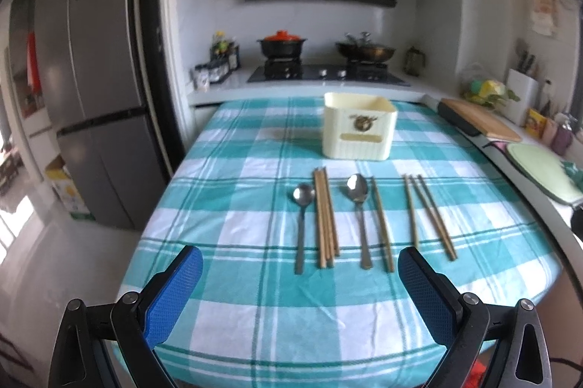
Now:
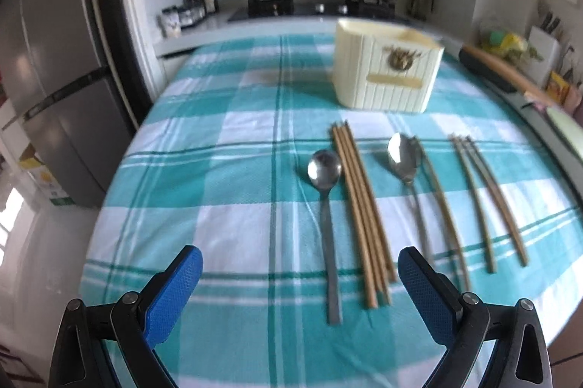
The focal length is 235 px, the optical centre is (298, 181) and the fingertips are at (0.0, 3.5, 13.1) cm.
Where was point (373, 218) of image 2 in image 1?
[330, 221]
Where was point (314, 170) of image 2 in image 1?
[298, 194]
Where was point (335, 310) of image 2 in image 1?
[300, 267]
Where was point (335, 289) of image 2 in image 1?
[302, 256]
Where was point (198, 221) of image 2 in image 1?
[226, 219]
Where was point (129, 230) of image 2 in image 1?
[179, 222]
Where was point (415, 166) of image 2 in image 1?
[366, 194]
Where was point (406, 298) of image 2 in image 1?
[345, 265]
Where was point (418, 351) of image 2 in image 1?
[350, 297]
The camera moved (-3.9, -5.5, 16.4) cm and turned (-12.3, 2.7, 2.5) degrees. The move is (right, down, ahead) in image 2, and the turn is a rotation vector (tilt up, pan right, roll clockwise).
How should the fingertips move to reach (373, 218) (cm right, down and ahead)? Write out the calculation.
Same point in image 1: (330, 221)
Lens distortion: small
Without the rotation = (330, 221) rotated by (12.3, -2.7, -2.5) degrees = (319, 169)
Shift in x = 319 - 373 = -54 px
Pixels from centre = 319 - 298 = 21 px
Depth = (focal length · move right - pixels from centre · move ahead) / shift = (235 · (-3.9) - 21 · 16.4) / (-54) = (-916.5 - 344.4) / (-54) = -1260.9 / (-54) = 23.4 cm
Right of the camera ≈ 7.7 cm
Down from the camera ≈ 3.8 cm
Offset = (right, down, depth) - fingertips = (7.7, 3.8, 23.4) - (0.0, 3.5, 13.1) = (7.7, 0.3, 10.3) cm
Would the fingertips close on that exact spot? no
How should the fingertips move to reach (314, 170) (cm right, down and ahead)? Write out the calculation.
Same point in image 1: (298, 194)
Lens distortion: small
Without the rotation = (298, 194) rotated by (12.3, -2.7, -2.5) degrees = (286, 143)
Shift in x = 286 - 314 = -28 px
Pixels from centre = 286 - 298 = -12 px
Depth = (focal length · move right - pixels from centre · move ahead) / shift = (235 · (-3.9) - (-12) · 16.4) / (-28) = (-916.5 - (-196.8)) / (-28) = -719.7 / (-28) = 25.7 cm
Right of the camera = (x - centre x) · depth / focal length = (314 - 298) · 25.7 / 235 = 1.7 cm
Down from the camera = (y - centre y) · depth / focal length = (170 - 181) · 25.7 / 235 = -1.2 cm
Offset = (right, down, depth) - fingertips = (1.7, -1.2, 25.7) - (0.0, 3.5, 13.1) = (1.7, -4.7, 12.6) cm
Would the fingertips close on that exact spot? no
